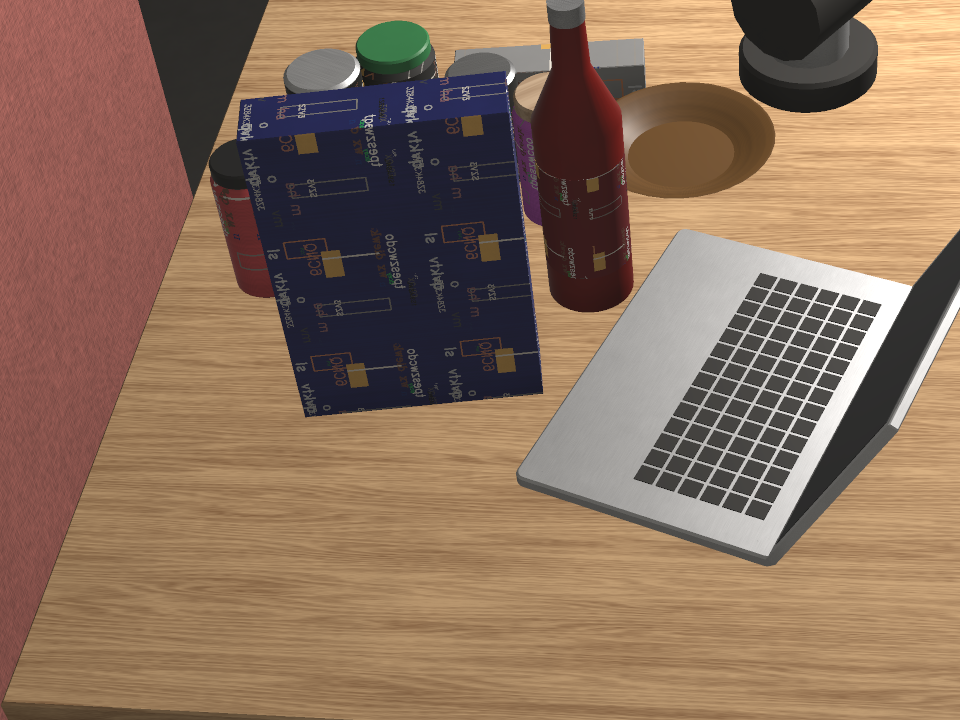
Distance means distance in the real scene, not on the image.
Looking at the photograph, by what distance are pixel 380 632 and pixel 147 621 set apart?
0.186 meters

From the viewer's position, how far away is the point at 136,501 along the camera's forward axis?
61.15 inches

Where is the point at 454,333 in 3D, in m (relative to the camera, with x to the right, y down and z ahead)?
(-0.021, -0.022, 1.538)

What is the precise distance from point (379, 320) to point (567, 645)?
313 millimetres

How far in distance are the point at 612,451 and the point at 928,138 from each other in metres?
0.499

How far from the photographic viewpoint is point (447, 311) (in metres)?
1.521

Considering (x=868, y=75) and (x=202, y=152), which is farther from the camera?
(x=202, y=152)

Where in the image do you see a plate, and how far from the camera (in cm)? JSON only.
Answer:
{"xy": [692, 139], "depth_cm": 181.0}

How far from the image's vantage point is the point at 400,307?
1.516 m

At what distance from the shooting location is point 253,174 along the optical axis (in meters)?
1.417

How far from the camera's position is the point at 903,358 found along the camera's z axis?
1.386 metres

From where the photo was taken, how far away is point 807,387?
1.544 m

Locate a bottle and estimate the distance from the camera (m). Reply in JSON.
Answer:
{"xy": [581, 173], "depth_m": 1.548}

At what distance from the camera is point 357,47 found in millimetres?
1805

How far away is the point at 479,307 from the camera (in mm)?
1519

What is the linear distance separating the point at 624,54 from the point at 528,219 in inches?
8.71

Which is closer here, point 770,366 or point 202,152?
point 770,366

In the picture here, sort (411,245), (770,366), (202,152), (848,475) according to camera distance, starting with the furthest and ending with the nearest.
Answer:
(202,152) → (770,366) → (411,245) → (848,475)

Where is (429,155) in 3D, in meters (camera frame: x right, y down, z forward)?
(-0.038, -0.154, 1.410)
